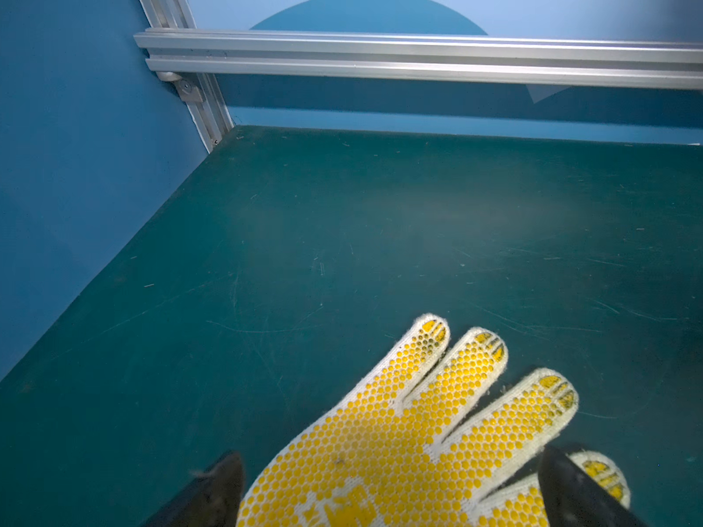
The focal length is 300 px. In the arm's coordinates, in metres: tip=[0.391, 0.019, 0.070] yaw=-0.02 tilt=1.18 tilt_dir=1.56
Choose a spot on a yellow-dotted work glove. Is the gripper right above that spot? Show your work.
Yellow-dotted work glove: at (385, 463)
Spot straight below the gripper: (390, 488)
Offset right in the image ≈ -0.003 m
Offset up in the image ≈ 0.010 m
Image right, in the arm's axes = (cos(yaw), sin(yaw)) = (cos(-0.02), sin(-0.02)) = (1.000, -0.020)
Image up, in the arm's axes = (-sin(yaw), cos(yaw)) = (0.020, 1.000)
Move = offset right × image right + offset up × image up = -0.003 × (1.000, -0.020) + 0.010 × (0.020, 1.000) = (-0.003, 0.010) m
Goal = tip + move = (0.391, 0.019) + (-0.003, 0.010) = (0.388, 0.029) m
Length of the move = √((-0.003)² + 0.010²) = 0.010 m
Lined up (within 0.02 m)? 0.010 < 0.02, so yes
